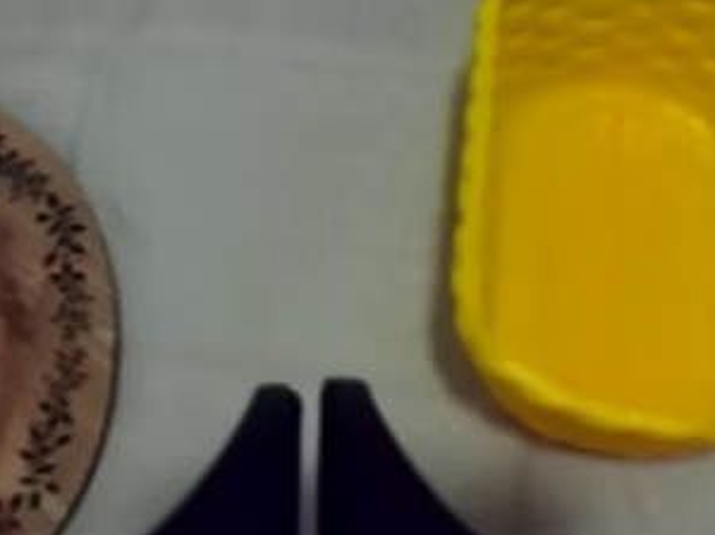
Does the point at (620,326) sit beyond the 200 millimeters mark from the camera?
yes
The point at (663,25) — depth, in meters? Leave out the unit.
0.428
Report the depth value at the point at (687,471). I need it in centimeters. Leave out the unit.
40.2
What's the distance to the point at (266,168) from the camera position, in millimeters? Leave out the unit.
456
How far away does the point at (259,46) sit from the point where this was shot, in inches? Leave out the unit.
19.0
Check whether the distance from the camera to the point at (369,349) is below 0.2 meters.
no
